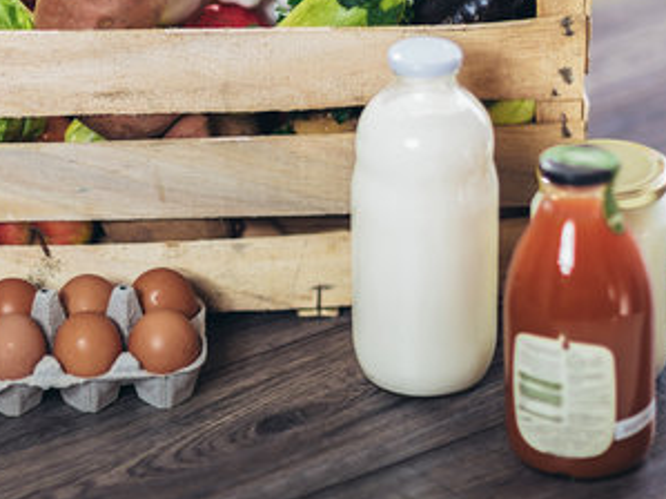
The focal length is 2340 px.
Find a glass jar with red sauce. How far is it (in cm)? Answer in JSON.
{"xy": [580, 328], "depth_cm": 132.7}
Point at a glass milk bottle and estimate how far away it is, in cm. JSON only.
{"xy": [426, 226], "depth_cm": 140.5}
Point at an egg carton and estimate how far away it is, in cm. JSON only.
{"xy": [18, 388], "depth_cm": 144.1}
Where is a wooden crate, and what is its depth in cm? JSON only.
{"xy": [141, 87], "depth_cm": 149.8}
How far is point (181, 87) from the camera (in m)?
1.500
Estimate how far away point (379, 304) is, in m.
1.441
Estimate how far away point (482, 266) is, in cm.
143.0
